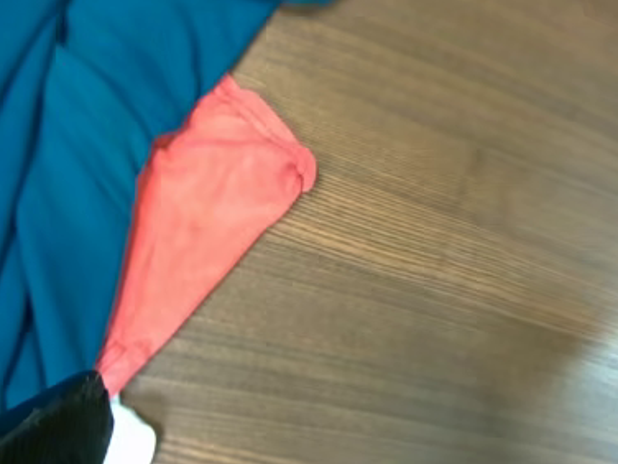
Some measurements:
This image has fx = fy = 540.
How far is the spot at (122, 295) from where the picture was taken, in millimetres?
288 millimetres
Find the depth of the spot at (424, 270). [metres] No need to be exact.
0.34 metres
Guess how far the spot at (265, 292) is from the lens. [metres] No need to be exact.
0.31 metres
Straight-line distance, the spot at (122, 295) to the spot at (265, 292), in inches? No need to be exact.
3 inches
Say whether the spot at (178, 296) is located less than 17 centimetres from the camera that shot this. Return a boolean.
false
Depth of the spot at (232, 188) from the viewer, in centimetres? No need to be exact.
30 centimetres
